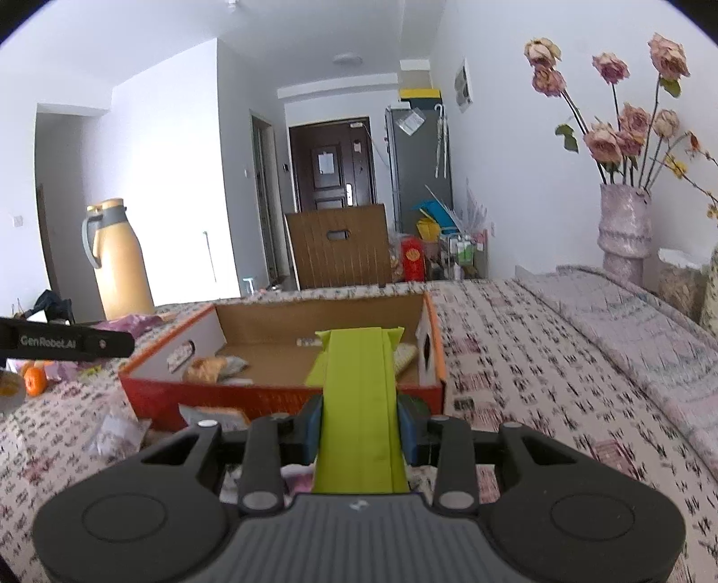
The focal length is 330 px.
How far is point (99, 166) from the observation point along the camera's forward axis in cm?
238.7

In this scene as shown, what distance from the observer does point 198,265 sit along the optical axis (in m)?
2.78

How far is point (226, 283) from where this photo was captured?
112.00 inches

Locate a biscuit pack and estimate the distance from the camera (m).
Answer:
[207,368], 0.385 m

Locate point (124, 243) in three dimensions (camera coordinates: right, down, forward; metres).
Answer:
(-0.552, -0.188, 0.622)

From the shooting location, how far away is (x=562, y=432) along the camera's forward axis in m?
0.25

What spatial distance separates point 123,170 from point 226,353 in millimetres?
3281

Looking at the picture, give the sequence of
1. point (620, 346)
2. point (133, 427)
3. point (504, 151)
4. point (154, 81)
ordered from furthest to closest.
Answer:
point (154, 81) > point (504, 151) > point (620, 346) > point (133, 427)

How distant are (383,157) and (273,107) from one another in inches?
66.89

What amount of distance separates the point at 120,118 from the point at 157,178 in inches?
36.84

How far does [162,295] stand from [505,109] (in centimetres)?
322.5

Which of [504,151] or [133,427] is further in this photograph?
[504,151]

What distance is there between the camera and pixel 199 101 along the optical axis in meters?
2.21

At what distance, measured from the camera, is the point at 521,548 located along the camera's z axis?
0.132 feet

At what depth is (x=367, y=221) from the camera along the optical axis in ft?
4.17

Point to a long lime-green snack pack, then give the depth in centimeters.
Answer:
(359, 413), 12.4 centimeters

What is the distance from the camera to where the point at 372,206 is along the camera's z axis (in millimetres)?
1268

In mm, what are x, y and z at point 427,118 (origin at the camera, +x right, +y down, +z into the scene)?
(618, -1896, 2610)

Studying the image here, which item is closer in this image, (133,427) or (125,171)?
(133,427)
